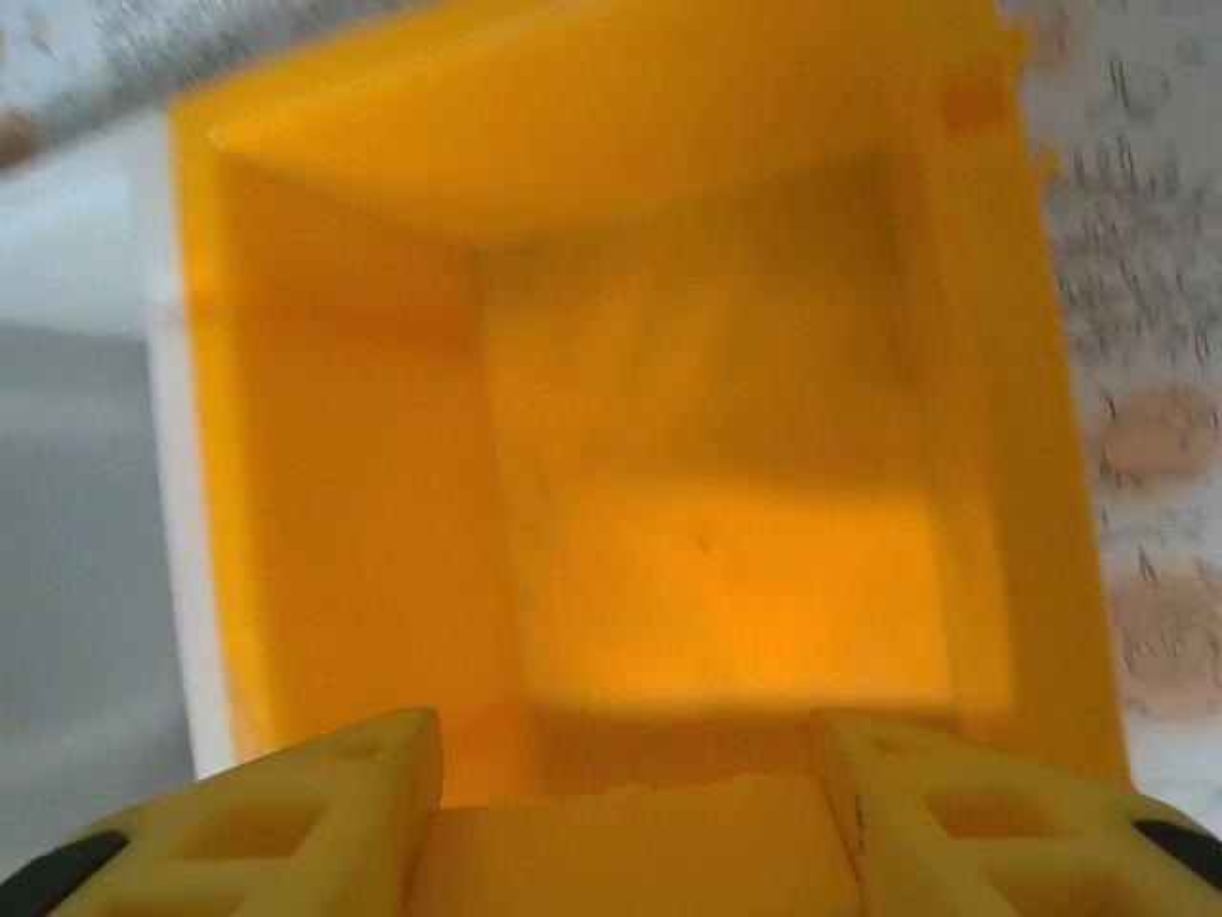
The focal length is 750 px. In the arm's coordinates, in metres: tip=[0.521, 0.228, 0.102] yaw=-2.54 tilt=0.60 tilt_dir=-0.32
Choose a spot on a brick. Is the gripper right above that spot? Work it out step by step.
Brick: at (631, 851)
Spot straight below the gripper: (755, 625)
Offset right in the image: about 0.006 m, after correcting for the viewing angle (in raw pixels, the point is left of the landing spot)
Offset up in the image: about -0.008 m
Image right, in the arm's axes = (cos(yaw), sin(yaw)) = (cos(-2.54), sin(-2.54)) = (-0.824, -0.566)
Image up, in the arm's axes = (-sin(yaw), cos(yaw)) = (0.566, -0.824)
Move = offset right * image right + offset up * image up = 0.006 * (-0.824, -0.566) + (-0.008) * (0.566, -0.824) = (-0.009, 0.003) m
Goal = tip + move = (0.521, 0.228) + (-0.009, 0.003) = (0.512, 0.231) m
Length of the move = sqrt((-0.009)^2 + 0.003^2) = 0.009 m
Lined up (within 0.02 m)? 0.009 < 0.02, so yes
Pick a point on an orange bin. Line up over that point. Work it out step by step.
Orange bin: at (344, 478)
Spot straight below the gripper: (755, 625)
Offset right in the image: about -0.059 m
Offset up in the image: about 0.034 m
Image right, in the arm's axes = (cos(yaw), sin(yaw)) = (cos(-2.54), sin(-2.54)) = (-0.824, -0.566)
Image up, in the arm's axes = (-sin(yaw), cos(yaw)) = (0.566, -0.824)
Move = offset right * image right + offset up * image up = -0.059 * (-0.824, -0.566) + 0.034 * (0.566, -0.824) = (0.068, 0.005) m
Goal = tip + move = (0.521, 0.228) + (0.068, 0.005) = (0.589, 0.233) m
Length of the move = sqrt(0.068^2 + 0.005^2) = 0.068 m
Lined up to begin with (within 0.02 m)? 0.068 >= 0.02, so no
